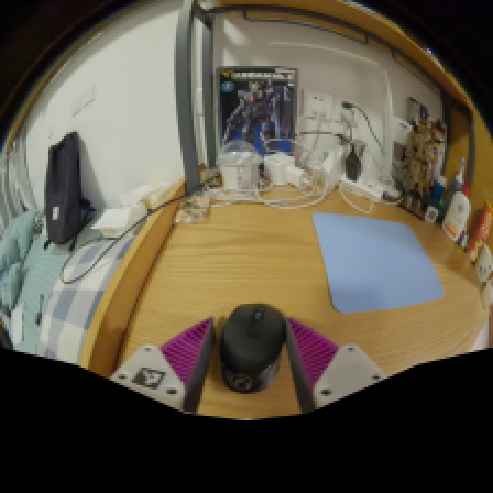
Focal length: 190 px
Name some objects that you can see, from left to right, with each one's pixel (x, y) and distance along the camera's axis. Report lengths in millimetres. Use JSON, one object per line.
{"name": "clear plastic container", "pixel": [240, 166], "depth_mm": 355}
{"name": "Gundam model box", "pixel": [256, 104], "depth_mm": 370}
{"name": "white power adapter", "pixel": [276, 163], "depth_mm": 411}
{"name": "white power adapter", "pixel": [296, 177], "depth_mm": 410}
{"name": "white charging cable", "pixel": [318, 172], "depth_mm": 401}
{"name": "blue mouse pad", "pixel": [370, 265], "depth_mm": 259}
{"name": "white power strip", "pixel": [373, 190], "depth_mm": 388}

